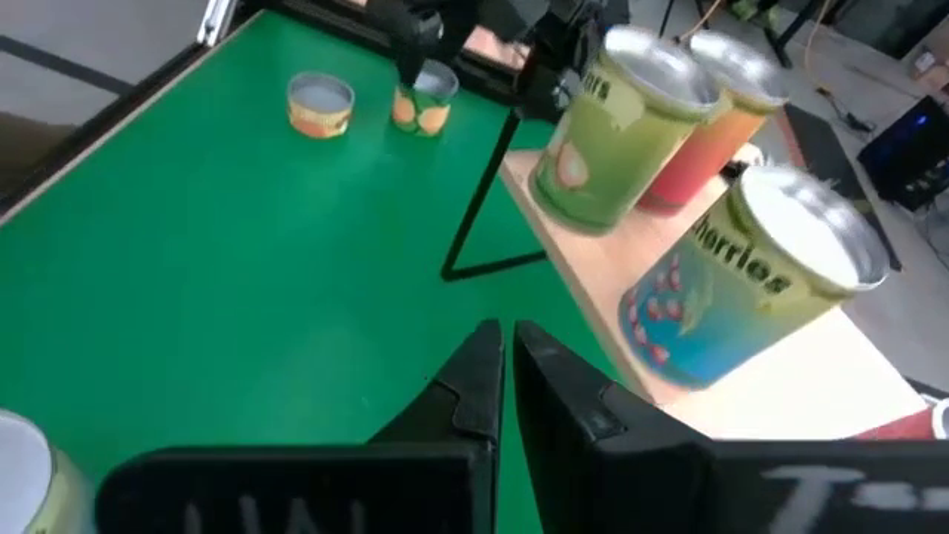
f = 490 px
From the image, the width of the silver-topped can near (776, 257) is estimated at 2.3 inches.
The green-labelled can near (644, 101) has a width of 2.3 inches.
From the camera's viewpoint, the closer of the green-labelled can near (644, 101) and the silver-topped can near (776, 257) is the silver-topped can.
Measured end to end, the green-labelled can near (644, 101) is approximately 4.5 inches.
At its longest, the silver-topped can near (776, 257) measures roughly 4.5 inches.
